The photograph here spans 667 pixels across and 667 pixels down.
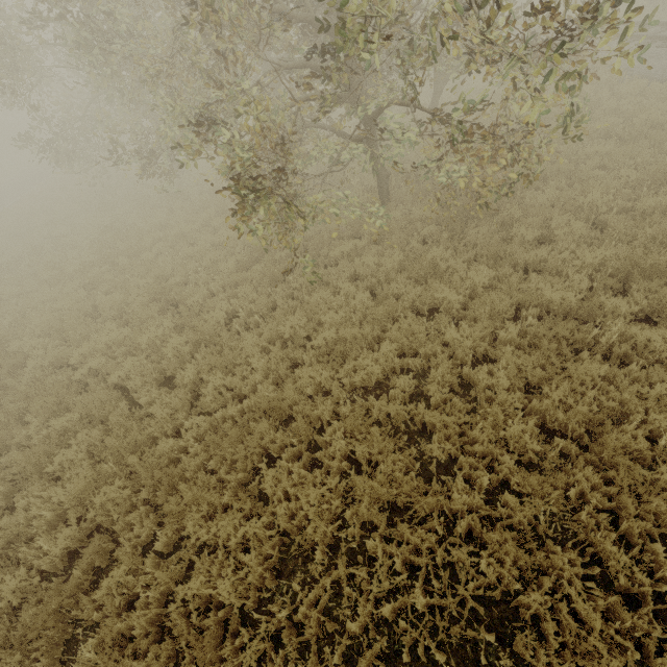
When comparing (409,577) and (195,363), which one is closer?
(409,577)

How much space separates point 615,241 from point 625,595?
6.22 m

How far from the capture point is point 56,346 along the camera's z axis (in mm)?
9164

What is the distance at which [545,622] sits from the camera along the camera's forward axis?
138 inches

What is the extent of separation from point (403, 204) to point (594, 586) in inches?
371

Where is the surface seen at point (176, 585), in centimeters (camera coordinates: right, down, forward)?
(-215, 345, 457)

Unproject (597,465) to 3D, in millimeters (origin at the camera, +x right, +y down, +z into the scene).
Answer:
(3370, 1682, 4254)

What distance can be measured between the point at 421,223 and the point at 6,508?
10.6 metres

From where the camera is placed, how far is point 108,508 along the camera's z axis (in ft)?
17.1

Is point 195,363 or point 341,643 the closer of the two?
point 341,643

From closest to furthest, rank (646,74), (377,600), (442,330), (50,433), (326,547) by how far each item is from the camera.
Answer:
(377,600) < (326,547) < (442,330) < (50,433) < (646,74)

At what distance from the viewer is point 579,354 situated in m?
5.23

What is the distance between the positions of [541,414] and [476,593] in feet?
8.02

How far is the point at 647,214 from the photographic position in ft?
22.3

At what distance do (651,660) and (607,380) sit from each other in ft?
10.5

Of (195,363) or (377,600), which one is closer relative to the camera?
(377,600)

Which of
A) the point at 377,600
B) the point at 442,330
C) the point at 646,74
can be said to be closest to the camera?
the point at 377,600

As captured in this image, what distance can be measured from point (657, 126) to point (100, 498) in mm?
15653

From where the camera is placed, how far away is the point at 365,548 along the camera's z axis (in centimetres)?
434

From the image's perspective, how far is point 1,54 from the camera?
37.1 ft

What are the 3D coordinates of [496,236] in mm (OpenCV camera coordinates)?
(3523, -2105, 7203)

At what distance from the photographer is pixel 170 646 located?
3.93 metres

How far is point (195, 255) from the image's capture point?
10.7 meters
